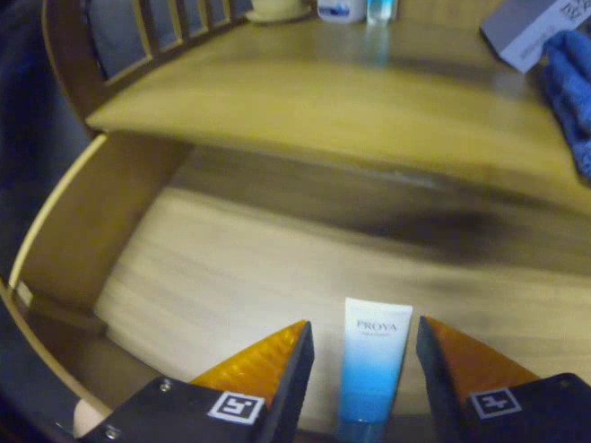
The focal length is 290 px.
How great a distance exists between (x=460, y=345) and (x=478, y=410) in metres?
0.05

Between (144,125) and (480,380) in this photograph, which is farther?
(144,125)

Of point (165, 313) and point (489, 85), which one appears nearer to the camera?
point (489, 85)

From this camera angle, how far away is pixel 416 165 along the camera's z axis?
0.401 ft

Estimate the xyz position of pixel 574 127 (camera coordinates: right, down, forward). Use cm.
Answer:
(15.0, -6.2, 9.9)

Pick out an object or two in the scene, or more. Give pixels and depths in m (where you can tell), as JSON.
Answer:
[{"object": "white-and-blue tube", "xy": [372, 369]}, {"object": "saucer", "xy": [277, 17], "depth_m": 0.286}, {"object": "grey-and-white box", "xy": [557, 6]}, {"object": "wooden drawer", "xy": [82, 230]}, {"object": "countertop", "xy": [324, 96], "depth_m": 0.167}]

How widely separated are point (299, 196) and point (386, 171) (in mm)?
146

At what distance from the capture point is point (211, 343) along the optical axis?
8.08 inches

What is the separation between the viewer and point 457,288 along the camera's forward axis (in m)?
0.20

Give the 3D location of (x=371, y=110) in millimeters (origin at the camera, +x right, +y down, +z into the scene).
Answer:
(40, -72, 152)

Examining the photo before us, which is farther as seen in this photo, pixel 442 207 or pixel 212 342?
pixel 442 207

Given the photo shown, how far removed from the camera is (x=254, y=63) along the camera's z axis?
0.22 m

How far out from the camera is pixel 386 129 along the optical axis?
140 millimetres

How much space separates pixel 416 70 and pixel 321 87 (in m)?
0.08

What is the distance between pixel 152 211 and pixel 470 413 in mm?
314

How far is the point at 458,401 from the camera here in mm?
64

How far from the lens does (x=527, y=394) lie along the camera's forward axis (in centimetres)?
5.1

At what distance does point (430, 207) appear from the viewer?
24.1 centimetres
